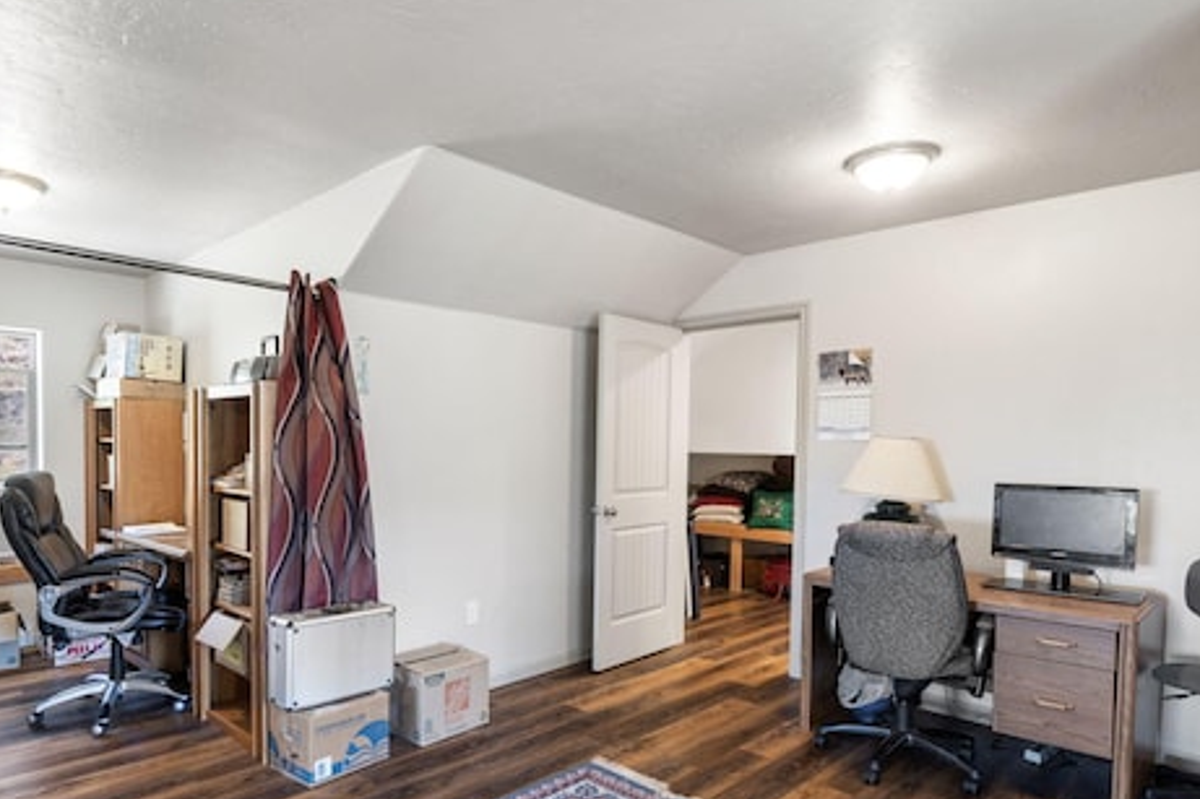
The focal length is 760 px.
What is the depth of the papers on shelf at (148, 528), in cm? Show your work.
Endpoints: (121, 531), (185, 526)
Actual size: about 35.4 cm
Size in pixels = sqrt((185 - 121)^2 + (531 - 526)^2) = 64 px
Depth = focal length * actual size / size in pixels = 760 * 35.4 / 64 = 420.4 cm
